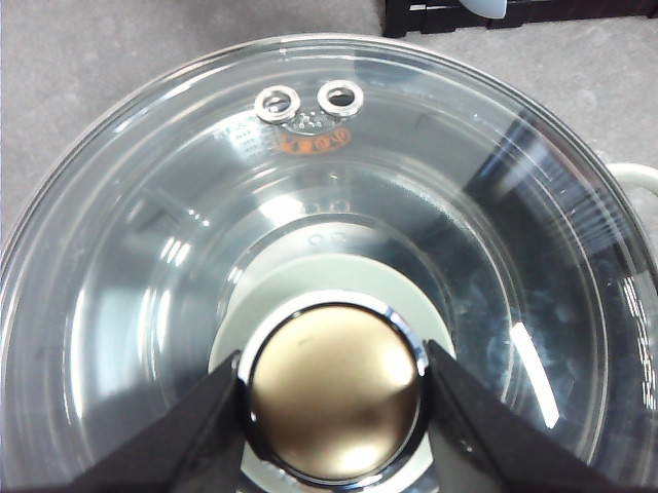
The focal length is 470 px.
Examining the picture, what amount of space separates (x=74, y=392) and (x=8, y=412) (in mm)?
25

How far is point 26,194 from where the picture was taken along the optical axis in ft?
1.040

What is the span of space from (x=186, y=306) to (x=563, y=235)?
19.5 cm

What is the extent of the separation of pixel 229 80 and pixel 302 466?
140 millimetres

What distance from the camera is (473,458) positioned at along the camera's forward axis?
0.086 meters

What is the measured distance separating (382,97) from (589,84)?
21.1cm

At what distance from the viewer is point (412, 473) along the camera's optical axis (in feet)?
0.425

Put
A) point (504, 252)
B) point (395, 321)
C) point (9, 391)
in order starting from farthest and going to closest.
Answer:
point (504, 252), point (9, 391), point (395, 321)

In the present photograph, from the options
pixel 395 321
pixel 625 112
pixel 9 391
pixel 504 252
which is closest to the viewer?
pixel 395 321

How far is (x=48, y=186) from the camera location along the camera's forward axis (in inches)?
6.81

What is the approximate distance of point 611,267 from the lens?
0.604 ft

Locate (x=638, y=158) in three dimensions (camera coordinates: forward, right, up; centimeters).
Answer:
(31.7, 20.0, 5.9)

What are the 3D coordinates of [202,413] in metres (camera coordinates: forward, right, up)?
(0.090, -0.027, -0.032)

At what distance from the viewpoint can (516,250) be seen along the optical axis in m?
0.224

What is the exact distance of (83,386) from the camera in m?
0.192

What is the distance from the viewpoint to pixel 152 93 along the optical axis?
0.584 ft

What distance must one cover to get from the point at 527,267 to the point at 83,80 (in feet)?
1.024

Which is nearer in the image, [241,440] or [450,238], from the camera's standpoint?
[241,440]

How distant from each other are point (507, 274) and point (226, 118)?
0.512 ft

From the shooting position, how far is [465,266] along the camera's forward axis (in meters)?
0.264

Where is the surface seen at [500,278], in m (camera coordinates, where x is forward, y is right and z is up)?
(0.248, 0.084, -0.018)

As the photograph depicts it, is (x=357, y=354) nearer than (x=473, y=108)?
Yes

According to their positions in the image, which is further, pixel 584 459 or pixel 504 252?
pixel 504 252
